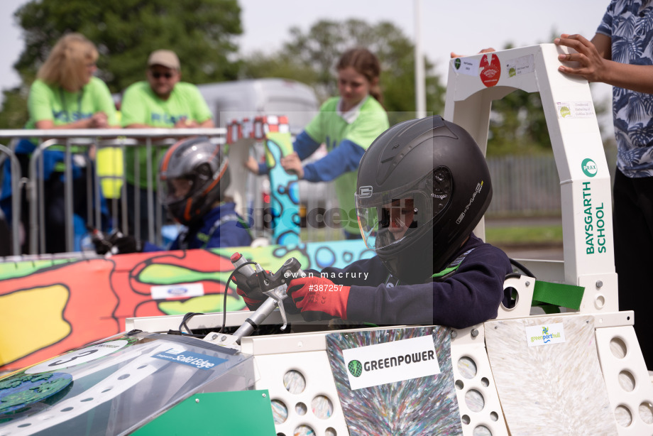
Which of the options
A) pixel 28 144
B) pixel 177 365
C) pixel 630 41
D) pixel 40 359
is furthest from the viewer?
pixel 28 144

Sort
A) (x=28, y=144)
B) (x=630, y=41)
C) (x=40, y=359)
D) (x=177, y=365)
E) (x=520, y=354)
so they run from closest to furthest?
(x=177, y=365) < (x=520, y=354) < (x=630, y=41) < (x=40, y=359) < (x=28, y=144)

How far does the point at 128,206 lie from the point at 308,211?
4.25m

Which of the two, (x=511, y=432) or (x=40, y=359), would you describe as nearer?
(x=511, y=432)

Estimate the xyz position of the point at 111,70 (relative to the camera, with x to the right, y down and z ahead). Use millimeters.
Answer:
(-13236, -9079, 39375)

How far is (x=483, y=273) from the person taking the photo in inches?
85.8

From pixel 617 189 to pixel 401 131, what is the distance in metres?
1.27

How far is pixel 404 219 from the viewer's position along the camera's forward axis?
2.25 meters

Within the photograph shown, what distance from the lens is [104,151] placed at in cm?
655

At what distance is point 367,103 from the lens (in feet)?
17.6

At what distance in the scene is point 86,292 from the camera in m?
4.49

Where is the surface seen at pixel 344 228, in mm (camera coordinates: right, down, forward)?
(76, 43, 2666)

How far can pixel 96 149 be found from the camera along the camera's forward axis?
6219 mm

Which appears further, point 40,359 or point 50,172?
point 50,172

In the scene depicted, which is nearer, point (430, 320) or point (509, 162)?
point (430, 320)

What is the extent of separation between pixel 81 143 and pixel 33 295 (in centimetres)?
237

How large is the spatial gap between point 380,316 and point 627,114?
5.50 feet

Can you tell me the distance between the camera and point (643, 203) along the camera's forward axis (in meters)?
2.81

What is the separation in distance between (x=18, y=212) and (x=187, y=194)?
7.61 feet

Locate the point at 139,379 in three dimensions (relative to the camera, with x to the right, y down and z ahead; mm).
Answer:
(-503, 434, 1717)

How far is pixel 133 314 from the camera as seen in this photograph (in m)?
4.51

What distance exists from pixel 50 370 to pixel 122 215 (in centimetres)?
518

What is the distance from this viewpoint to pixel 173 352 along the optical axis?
6.05 feet
